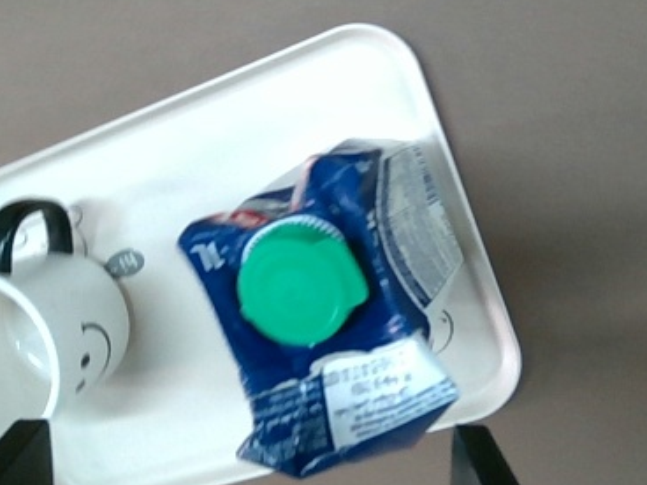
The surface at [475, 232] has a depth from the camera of 355 millimetres.
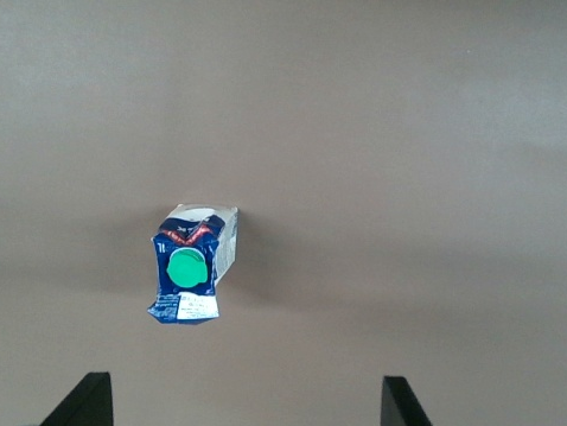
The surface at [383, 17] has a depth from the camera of 542 millimetres.
